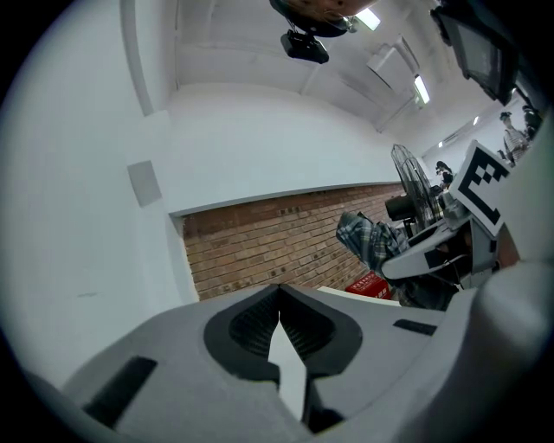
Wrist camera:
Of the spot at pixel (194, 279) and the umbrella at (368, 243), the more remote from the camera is the spot at pixel (194, 279).
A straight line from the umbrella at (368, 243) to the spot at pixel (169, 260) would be 774 mm long.
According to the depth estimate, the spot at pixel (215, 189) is 752 mm from the camera.
